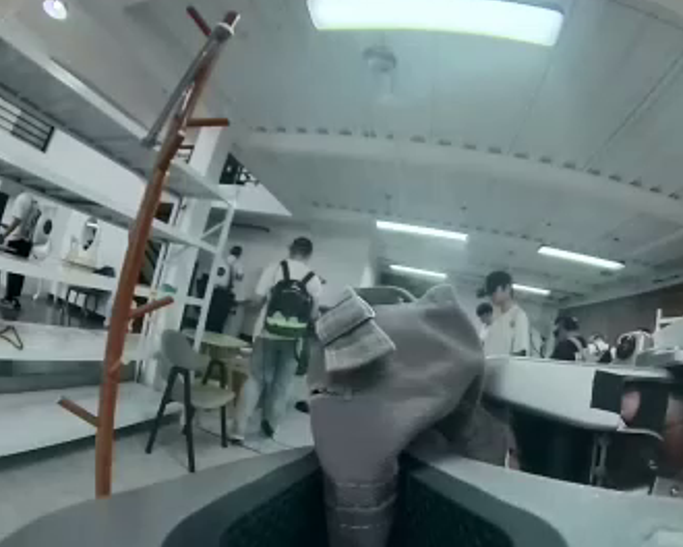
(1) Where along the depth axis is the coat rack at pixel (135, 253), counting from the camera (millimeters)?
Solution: The depth is 529 mm.
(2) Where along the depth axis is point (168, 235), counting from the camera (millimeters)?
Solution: The depth is 2027 mm.
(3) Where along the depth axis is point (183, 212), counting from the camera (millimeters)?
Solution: The depth is 2658 mm.
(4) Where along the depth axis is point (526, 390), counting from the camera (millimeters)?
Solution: The depth is 136 mm.
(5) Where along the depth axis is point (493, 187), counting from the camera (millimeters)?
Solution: The depth is 3197 mm.
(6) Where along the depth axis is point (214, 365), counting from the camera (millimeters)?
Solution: The depth is 2208 mm.
